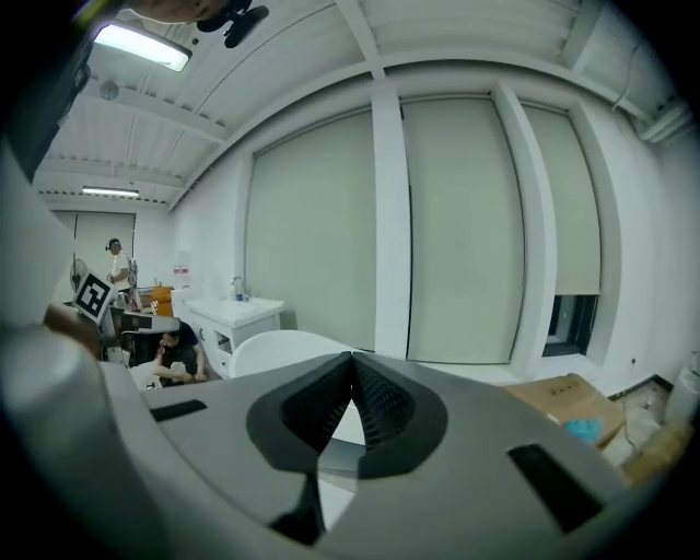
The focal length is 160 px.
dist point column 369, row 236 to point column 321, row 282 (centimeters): 54.7
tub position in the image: column 278, row 348
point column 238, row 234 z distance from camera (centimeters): 160.8
